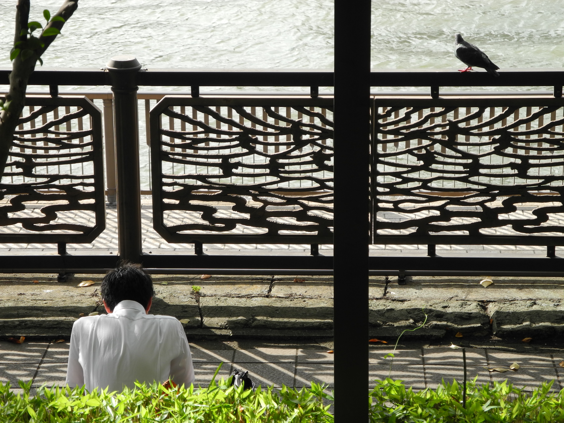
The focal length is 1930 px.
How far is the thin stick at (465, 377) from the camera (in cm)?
721.9
